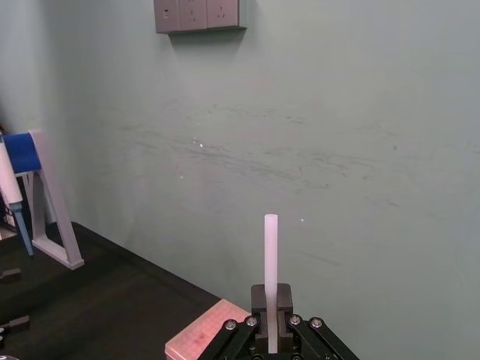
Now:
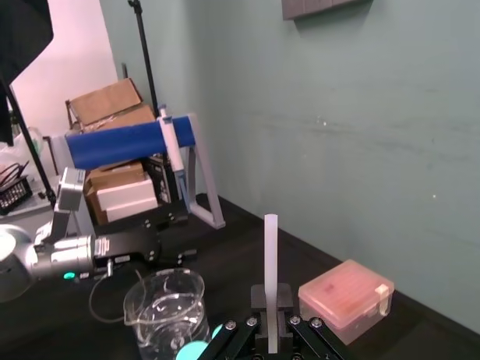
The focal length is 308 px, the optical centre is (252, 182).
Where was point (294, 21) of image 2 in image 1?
[169, 36]
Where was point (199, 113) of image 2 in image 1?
[58, 122]
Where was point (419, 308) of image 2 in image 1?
hidden
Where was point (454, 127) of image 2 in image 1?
[317, 158]
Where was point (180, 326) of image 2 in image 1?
out of view
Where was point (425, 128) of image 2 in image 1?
[293, 156]
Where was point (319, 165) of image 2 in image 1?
[196, 187]
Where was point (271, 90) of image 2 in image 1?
[144, 105]
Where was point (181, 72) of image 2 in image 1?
[35, 72]
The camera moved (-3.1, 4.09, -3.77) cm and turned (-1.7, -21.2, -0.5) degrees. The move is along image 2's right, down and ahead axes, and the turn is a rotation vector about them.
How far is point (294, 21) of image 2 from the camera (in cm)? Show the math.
Same point in image 1: (169, 36)
Lens distortion: small
Corrected for the turn = (169, 36) rotated by (1.7, 21.2, 0.5) degrees = (286, 29)
Shift in x = 286 − 294 = -8 px, too small to triangulate
Depth by eye ≈ 87.5 cm
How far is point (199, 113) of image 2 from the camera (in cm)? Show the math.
Same point in image 1: (58, 122)
Lens distortion: small
Corrected for the turn = (58, 122) rotated by (1.7, 21.2, 0.5) degrees = (192, 120)
Shift in x = 192 − 199 = -7 px, too small to triangulate
Depth by eye ≈ 149.6 cm
